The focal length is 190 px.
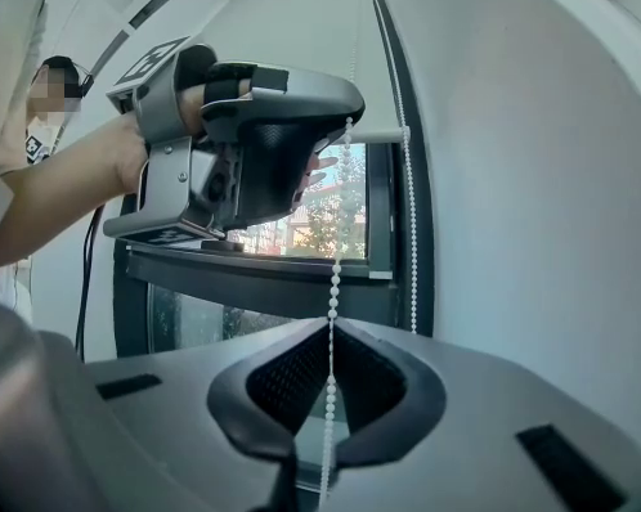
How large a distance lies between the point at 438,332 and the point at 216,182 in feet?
0.855

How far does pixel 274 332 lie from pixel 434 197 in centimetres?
22.2

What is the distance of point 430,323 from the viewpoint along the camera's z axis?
0.206 metres

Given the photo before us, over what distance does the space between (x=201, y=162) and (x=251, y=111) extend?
0.044 meters

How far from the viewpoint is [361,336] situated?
0.088 m

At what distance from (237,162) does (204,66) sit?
7.0 cm

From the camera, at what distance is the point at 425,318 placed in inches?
8.21

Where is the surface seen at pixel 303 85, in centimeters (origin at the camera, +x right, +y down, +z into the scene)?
(-1.2, -10.3, 9.2)

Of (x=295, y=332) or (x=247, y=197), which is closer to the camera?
(x=295, y=332)

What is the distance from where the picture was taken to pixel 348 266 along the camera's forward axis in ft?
0.914

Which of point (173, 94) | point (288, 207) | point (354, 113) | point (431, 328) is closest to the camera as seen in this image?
point (173, 94)

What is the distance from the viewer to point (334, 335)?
10.4 cm

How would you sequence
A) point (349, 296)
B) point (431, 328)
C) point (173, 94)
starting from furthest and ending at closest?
point (349, 296) > point (431, 328) > point (173, 94)

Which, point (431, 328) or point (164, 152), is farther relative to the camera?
point (431, 328)

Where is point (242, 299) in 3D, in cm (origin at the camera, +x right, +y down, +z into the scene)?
(-13.6, 7.7, 33.2)

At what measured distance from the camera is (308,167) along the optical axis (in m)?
0.136

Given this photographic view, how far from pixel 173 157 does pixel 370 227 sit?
240mm

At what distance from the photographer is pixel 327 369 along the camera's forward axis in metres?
0.110

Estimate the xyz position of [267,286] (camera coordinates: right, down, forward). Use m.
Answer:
(-0.088, 0.051, 0.320)

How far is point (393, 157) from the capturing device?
267 millimetres

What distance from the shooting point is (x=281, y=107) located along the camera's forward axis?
97 millimetres

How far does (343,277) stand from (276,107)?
0.763 ft

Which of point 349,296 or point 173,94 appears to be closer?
point 173,94
